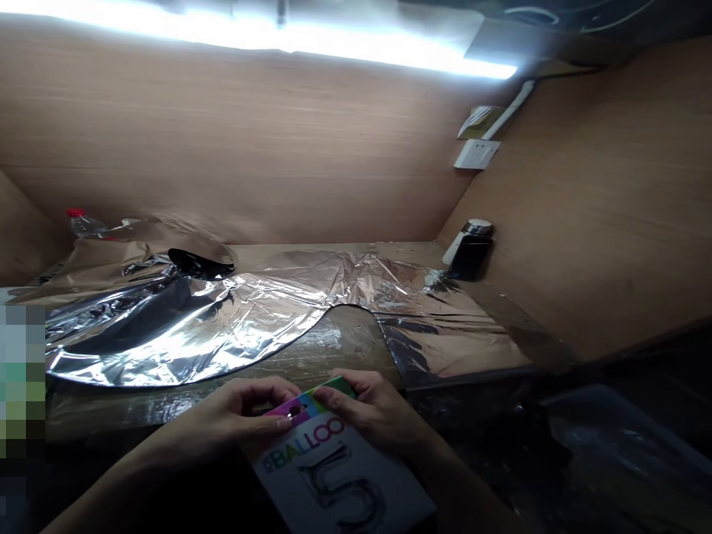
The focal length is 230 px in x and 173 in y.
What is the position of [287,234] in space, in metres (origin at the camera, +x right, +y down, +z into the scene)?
(-0.232, -0.144, 0.749)

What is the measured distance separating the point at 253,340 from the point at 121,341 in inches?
8.75

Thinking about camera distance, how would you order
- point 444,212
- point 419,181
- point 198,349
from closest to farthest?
point 198,349, point 419,181, point 444,212

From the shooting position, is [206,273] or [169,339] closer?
[169,339]

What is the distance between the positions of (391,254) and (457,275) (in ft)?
0.689

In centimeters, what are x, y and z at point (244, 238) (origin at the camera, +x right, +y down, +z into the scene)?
(-36.3, -12.3, 71.3)

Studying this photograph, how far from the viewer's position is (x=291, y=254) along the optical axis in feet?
2.329

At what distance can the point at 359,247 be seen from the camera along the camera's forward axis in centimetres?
81.2

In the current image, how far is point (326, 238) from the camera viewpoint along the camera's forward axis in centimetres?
80.5

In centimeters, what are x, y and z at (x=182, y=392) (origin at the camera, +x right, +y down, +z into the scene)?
(-27.1, 26.0, 33.3)

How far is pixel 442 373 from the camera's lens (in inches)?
17.93

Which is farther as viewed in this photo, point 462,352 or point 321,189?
point 321,189

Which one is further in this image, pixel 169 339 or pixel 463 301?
pixel 463 301

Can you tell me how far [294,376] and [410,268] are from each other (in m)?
0.505

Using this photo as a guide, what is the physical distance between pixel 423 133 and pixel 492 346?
0.675m

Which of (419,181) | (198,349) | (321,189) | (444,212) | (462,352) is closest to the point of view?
(198,349)

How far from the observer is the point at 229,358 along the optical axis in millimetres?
391

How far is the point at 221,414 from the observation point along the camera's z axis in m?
0.219

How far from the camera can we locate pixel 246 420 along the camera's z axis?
0.741 feet

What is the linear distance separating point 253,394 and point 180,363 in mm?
221

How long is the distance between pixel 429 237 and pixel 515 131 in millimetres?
446

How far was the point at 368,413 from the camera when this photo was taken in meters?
0.245

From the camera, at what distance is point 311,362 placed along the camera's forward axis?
0.419 meters
